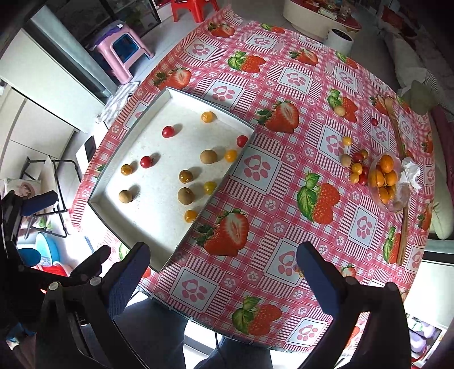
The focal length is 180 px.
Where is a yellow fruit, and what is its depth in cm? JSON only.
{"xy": [357, 168], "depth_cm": 26.3}
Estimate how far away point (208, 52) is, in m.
0.345
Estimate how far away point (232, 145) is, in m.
0.304
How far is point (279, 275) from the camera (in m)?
0.269
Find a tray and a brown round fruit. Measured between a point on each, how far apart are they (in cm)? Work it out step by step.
Tray: pixel (153, 219), depth ≈ 29.5 cm
Brown round fruit: pixel (185, 196), depth ≈ 27.4 cm
Gap in the image plane ≈ 7.7 cm
Depth gap = 29.5 − 27.4 = 2.1 cm
Straight-line distance = √(gap in the image plane² + depth gap²) = √(7.7² + 2.1²) = 8.0 cm
